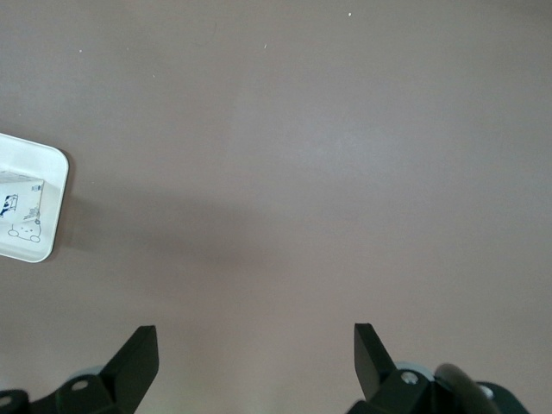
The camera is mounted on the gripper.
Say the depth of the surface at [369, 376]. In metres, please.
0.124
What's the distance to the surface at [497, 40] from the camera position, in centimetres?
58.0
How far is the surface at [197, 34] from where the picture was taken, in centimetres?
58.2
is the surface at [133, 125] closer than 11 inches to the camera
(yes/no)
no
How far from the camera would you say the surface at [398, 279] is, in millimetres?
632
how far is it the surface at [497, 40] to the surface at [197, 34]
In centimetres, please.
52.7
